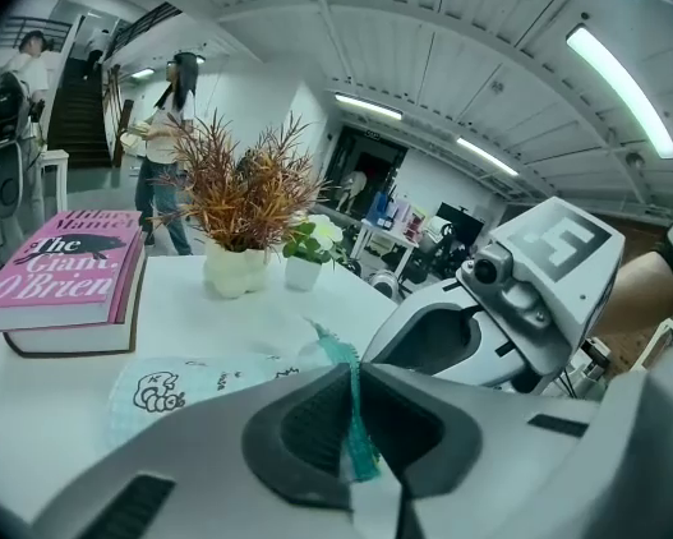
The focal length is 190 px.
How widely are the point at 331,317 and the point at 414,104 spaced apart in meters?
3.837

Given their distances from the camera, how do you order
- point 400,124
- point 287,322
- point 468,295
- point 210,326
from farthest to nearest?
point 400,124
point 287,322
point 210,326
point 468,295

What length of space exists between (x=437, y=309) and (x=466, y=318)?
0.023 meters

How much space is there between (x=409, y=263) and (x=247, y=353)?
215.2 centimetres

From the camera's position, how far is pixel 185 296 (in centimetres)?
24.7

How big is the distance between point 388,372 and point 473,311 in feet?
0.267

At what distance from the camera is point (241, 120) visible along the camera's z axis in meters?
2.485

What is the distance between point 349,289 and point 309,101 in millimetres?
3654

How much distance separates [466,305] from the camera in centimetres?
12.2

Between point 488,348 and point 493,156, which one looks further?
point 493,156

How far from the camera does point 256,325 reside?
259 mm

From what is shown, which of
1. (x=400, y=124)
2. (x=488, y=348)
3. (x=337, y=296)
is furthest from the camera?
(x=400, y=124)

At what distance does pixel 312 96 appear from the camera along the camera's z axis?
8.653ft

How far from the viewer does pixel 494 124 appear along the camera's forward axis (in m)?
1.898

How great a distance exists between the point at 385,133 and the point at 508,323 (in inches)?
193.22

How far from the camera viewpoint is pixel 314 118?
119.84 inches

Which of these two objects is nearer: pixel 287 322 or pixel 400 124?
pixel 287 322

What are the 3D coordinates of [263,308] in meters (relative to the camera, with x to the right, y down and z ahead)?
(-0.116, 0.062, 0.296)

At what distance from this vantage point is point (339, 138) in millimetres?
4203

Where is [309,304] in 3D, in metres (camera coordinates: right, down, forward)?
(-0.050, 0.065, 0.349)

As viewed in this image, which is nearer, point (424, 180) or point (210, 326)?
point (210, 326)

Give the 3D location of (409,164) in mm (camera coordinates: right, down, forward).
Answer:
(1667, -2476, 3980)

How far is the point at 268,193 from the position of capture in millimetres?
215
